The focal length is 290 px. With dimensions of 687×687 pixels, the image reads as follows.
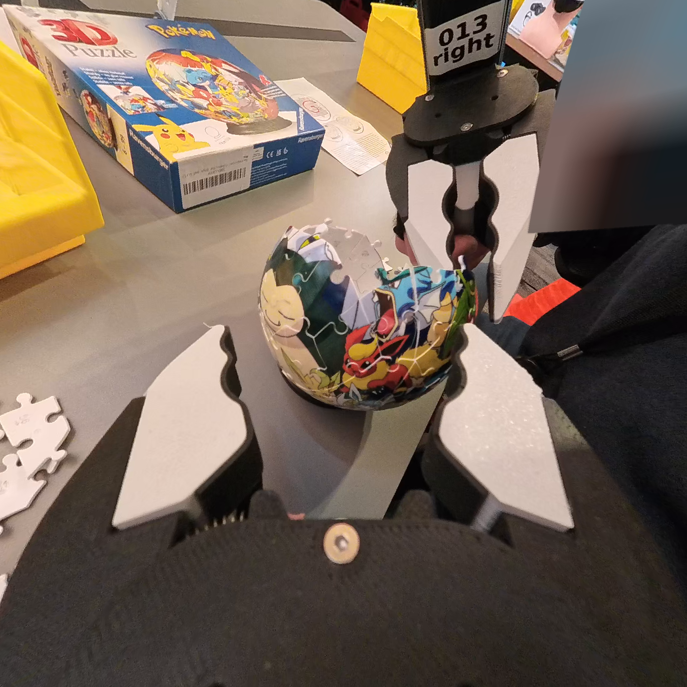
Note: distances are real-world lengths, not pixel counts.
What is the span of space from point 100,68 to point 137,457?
0.34 meters

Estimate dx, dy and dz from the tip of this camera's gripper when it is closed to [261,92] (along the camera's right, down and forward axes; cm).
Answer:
(-9.0, -26.1, 16.9)

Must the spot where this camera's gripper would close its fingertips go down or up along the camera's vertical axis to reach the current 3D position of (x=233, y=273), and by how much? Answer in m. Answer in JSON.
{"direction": "up", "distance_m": 0.050}

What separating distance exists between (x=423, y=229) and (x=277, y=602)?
159mm

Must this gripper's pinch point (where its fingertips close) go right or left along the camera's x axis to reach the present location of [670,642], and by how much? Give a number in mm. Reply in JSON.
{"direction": "right", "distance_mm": 47}

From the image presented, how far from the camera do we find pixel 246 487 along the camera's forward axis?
2.86 inches

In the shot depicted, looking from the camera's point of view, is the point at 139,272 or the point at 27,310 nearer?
the point at 27,310

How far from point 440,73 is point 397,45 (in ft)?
1.56

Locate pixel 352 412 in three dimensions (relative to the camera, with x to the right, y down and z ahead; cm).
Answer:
(0.7, 5.3, 22.3)

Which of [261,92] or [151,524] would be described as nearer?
[151,524]

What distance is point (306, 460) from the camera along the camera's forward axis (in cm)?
19.3

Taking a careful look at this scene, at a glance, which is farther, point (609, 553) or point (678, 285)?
point (678, 285)

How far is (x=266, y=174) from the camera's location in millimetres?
306

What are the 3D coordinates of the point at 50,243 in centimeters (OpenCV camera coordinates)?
(-17.8, -6.1, 17.5)

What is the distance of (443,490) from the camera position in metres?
0.07

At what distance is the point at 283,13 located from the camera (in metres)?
0.62

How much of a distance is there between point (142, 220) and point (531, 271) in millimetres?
2245

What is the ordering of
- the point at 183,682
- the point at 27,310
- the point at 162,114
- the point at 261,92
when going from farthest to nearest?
the point at 261,92
the point at 162,114
the point at 27,310
the point at 183,682

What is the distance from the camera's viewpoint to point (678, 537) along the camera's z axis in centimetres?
14.2

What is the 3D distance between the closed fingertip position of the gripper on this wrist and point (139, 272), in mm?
176

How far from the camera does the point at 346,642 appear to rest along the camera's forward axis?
39 millimetres

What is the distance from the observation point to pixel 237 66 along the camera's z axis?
31.9 cm

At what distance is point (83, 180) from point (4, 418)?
13.8 centimetres

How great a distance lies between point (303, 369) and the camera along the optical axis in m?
0.14

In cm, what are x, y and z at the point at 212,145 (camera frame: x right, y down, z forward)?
(-11.1, -16.8, 24.3)

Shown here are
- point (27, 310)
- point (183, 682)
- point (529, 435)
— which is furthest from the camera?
point (27, 310)

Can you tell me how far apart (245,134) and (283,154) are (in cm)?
4.8
